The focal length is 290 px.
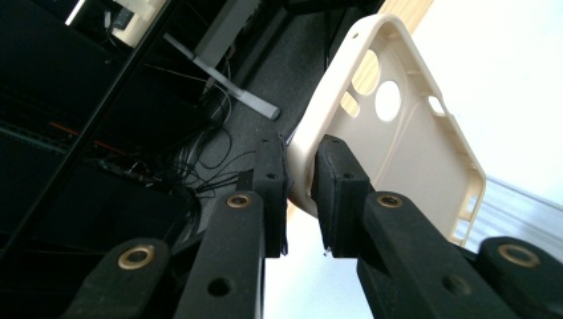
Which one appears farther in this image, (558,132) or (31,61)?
(31,61)

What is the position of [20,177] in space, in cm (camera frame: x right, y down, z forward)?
(-108.5, 7.4, 119.0)

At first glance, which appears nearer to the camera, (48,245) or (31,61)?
(48,245)

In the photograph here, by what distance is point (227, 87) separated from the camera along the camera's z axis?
166.2 centimetres

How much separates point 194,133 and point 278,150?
70.83 inches

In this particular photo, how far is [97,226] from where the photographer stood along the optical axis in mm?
1237

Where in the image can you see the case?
(399, 140)

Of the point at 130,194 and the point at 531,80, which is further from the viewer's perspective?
the point at 130,194

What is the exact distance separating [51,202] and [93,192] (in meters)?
0.409

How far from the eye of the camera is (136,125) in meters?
1.623

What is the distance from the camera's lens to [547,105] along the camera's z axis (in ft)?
0.860

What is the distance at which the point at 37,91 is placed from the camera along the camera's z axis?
1297mm

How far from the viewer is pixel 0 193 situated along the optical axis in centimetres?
115.0

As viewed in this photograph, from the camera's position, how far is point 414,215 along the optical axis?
2.73 inches

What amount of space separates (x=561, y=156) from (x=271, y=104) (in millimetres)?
1374

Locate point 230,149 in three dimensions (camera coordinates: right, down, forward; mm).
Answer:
(-288, -58, 1634)

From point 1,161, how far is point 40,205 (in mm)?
530

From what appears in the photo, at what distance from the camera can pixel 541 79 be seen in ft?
0.896
